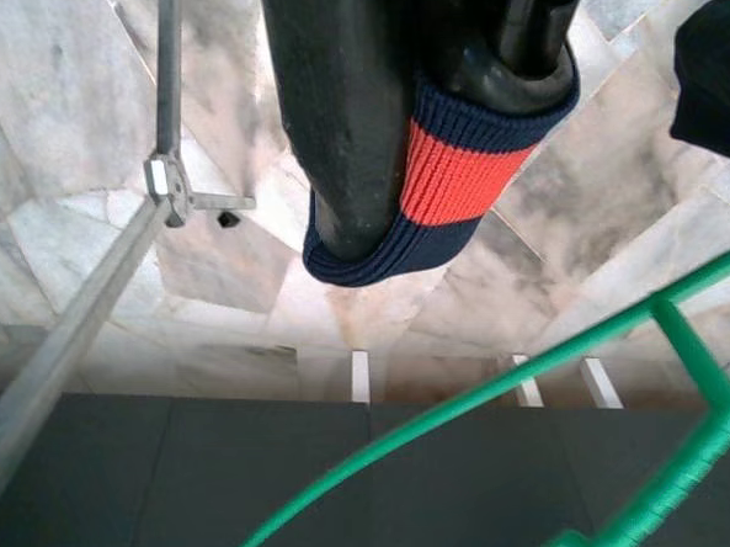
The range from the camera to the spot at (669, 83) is 761 mm.
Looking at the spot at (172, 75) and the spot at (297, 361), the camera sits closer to the spot at (172, 75).
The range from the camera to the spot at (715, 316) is 1093 mm.
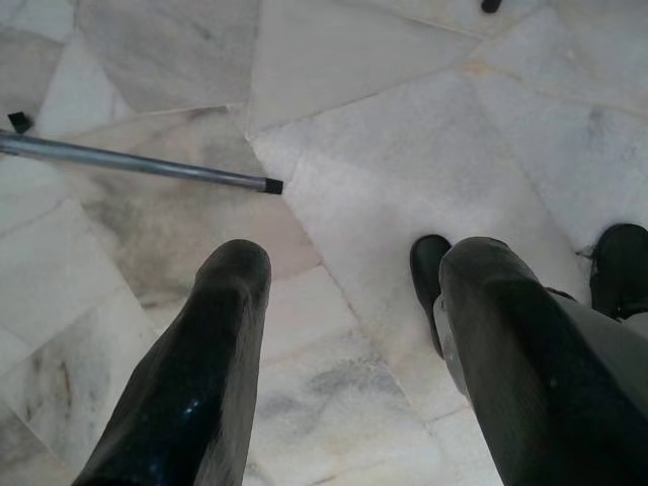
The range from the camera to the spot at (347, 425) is 622 mm.
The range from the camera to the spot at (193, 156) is 616 mm.
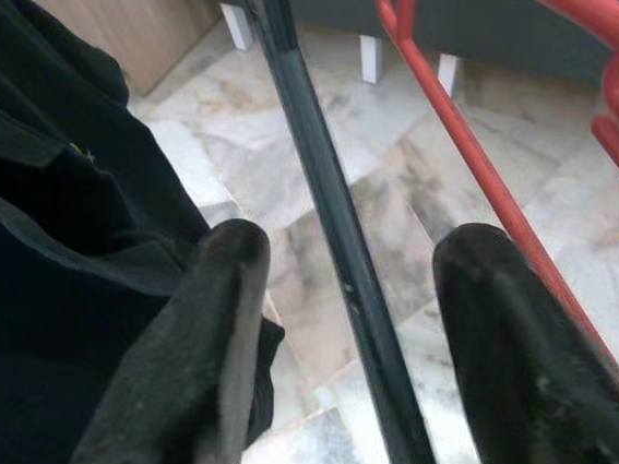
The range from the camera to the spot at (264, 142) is 1064 mm.
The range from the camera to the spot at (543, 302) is 68 mm.
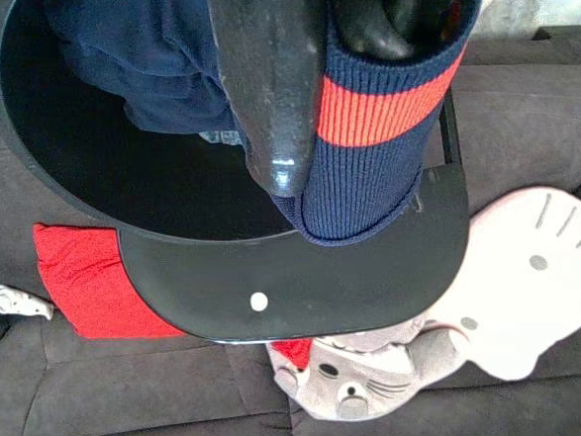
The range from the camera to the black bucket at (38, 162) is 280 mm.
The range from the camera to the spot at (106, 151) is 343 mm.
